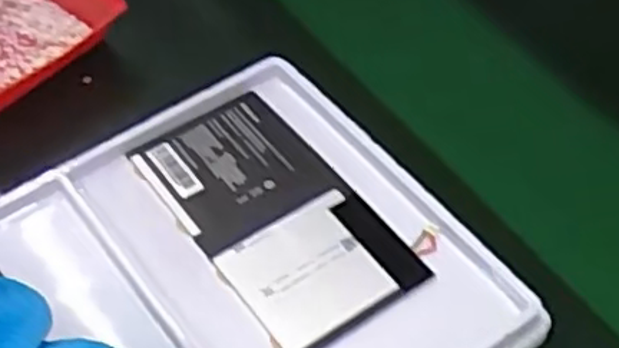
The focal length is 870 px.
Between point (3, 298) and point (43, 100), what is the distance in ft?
0.915

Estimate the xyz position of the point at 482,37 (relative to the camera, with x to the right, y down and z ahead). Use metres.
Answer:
(0.124, -0.097, 0.635)

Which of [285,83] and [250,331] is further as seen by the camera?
[285,83]

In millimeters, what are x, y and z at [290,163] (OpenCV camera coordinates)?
(-11, -6, 513)

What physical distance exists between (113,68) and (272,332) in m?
0.238

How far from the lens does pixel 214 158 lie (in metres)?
0.516

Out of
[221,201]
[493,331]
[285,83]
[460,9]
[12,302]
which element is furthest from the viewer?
[460,9]

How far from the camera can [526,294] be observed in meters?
0.442

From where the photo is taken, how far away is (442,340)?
42.7 cm

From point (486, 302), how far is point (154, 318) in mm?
172

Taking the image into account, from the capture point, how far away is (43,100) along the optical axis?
23.74 inches

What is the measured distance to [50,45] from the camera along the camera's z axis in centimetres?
60.4

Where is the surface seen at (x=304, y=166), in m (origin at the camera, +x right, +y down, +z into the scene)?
(-0.003, -0.004, 0.511)

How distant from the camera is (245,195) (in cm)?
50.1

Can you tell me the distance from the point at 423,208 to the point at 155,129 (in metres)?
0.170

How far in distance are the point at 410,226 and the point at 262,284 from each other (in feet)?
0.290

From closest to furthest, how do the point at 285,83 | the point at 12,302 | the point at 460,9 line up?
1. the point at 12,302
2. the point at 285,83
3. the point at 460,9

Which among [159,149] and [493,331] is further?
[159,149]

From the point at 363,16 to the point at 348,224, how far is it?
242 mm

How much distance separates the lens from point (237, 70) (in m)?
0.551

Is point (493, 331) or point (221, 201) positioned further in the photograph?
point (221, 201)

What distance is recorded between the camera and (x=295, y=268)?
0.465 meters

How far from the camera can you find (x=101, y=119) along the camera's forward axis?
0.592 meters
